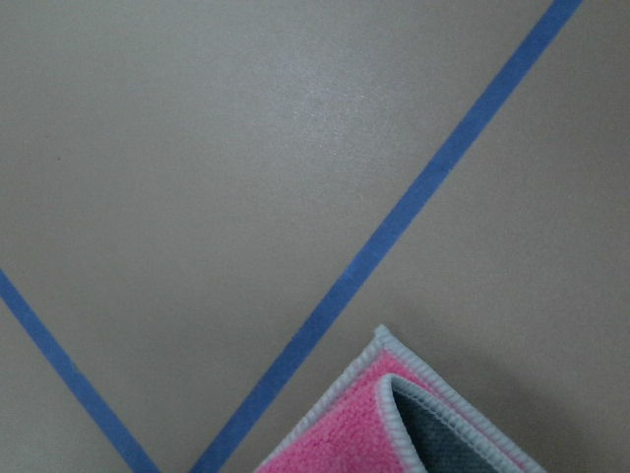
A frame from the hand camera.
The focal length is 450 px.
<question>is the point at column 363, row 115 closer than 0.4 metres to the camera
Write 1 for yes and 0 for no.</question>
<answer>1</answer>
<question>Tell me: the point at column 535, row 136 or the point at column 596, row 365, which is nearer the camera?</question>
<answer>the point at column 596, row 365</answer>
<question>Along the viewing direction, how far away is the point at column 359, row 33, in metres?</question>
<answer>0.227 metres</answer>
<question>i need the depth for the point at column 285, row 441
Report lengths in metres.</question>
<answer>0.185 metres</answer>
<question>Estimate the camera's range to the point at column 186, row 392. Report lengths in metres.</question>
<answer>0.207 metres</answer>
